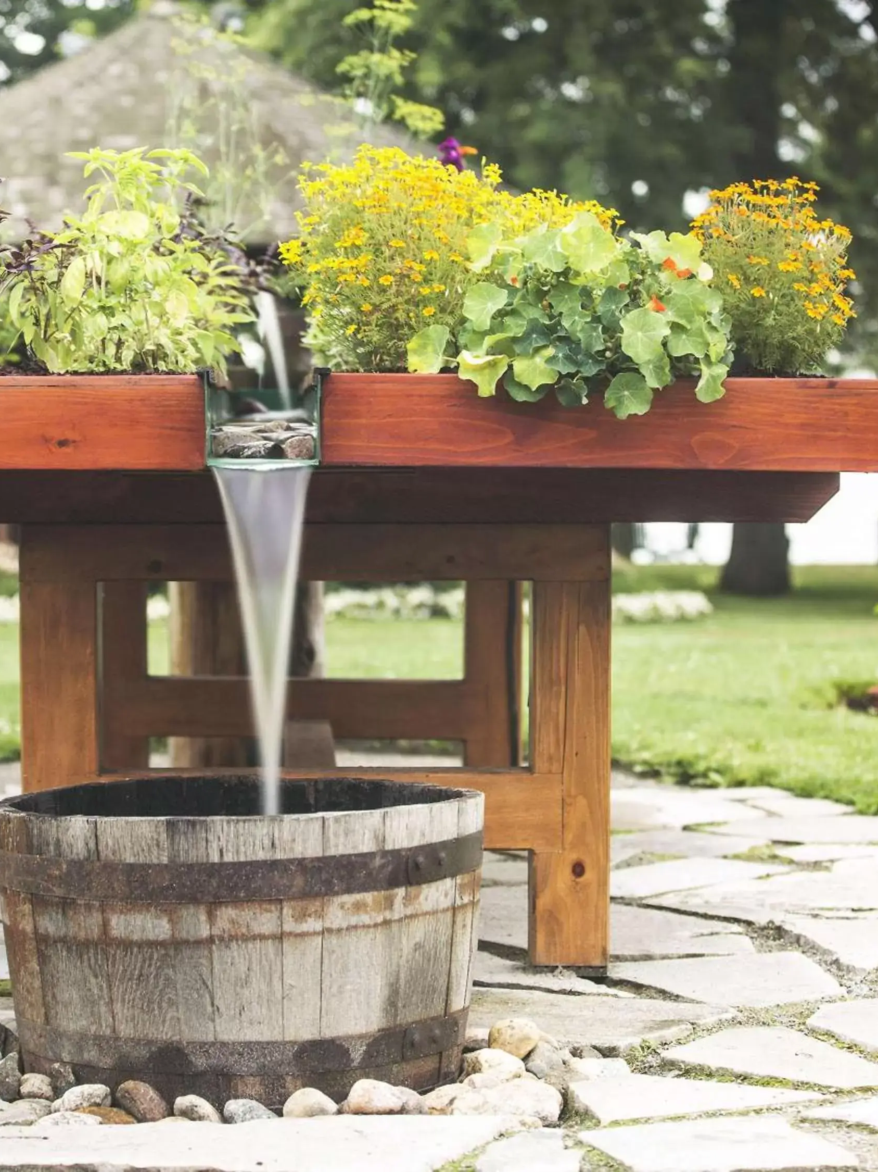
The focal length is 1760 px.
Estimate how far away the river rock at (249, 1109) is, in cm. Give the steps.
Opposite edges: (224, 1119), (275, 1112)
Real span ≈ 8.6 cm
Apparent span = √((275 − 224)² + (1119 − 1112)²) = 51 px
Depth = focal length × real span / apparent span = 1760 × 8.6 / 51 = 296.8 cm
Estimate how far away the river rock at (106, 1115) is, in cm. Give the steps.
Opposite edges: (76, 1110), (135, 1123)
Real span ≈ 10.1 cm
Apparent span = √((135 − 76)² + (1123 − 1110)²) = 60 px
Depth = focal length × real span / apparent span = 1760 × 10.1 / 60 = 296.3 cm
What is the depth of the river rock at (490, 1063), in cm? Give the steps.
Opposite edges: (463, 1061), (524, 1064)
Real span ≈ 11.1 cm
Apparent span = √((524 − 463)² + (1064 − 1061)²) = 61 px
Depth = focal length × real span / apparent span = 1760 × 11.1 / 61 = 320.3 cm
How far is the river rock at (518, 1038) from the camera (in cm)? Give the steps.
Opposite edges: (488, 1036), (543, 1036)
Real span ≈ 10.3 cm
Apparent span = 543 − 488 = 55 px
Depth = focal length × real span / apparent span = 1760 × 10.3 / 55 = 329.6 cm
